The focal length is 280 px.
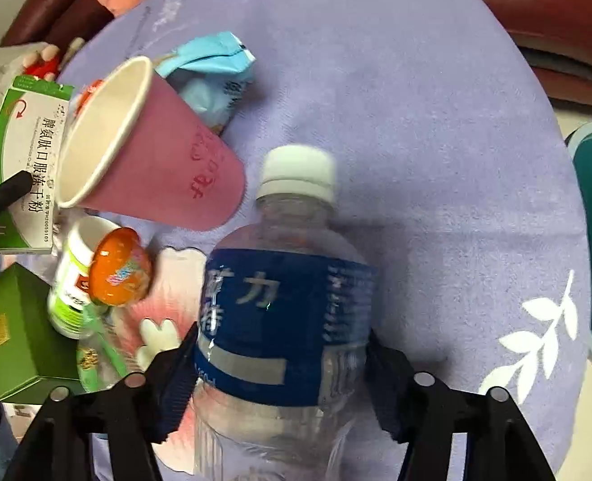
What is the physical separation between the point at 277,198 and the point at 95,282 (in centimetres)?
11.2

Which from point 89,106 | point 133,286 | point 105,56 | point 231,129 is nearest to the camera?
point 89,106

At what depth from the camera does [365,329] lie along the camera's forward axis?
0.09 meters

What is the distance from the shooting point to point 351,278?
3.40 inches

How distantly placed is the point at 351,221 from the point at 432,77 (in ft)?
0.33

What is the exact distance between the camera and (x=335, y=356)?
0.261 ft

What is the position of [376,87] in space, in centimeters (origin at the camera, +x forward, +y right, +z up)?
(13.5, 4.6, 8.7)

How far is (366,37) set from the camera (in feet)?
0.47

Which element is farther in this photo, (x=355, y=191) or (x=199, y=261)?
(x=199, y=261)

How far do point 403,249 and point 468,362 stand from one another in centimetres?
6.2

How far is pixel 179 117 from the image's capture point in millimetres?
92

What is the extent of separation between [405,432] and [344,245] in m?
0.07

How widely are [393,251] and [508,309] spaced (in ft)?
0.21

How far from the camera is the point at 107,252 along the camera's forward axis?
123 mm

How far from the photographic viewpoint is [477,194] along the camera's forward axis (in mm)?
110

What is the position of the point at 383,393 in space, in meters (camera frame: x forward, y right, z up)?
(0.081, 0.031, -0.052)

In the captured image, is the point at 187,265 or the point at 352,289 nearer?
the point at 352,289

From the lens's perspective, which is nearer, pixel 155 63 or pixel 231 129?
pixel 155 63

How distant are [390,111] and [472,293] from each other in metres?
0.10

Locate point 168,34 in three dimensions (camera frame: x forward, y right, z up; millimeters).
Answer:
(228, -142, 242)

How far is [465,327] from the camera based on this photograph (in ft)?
0.34

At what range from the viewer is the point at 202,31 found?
0.20 meters

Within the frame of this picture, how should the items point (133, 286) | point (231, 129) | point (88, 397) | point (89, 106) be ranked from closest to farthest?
point (88, 397), point (89, 106), point (133, 286), point (231, 129)
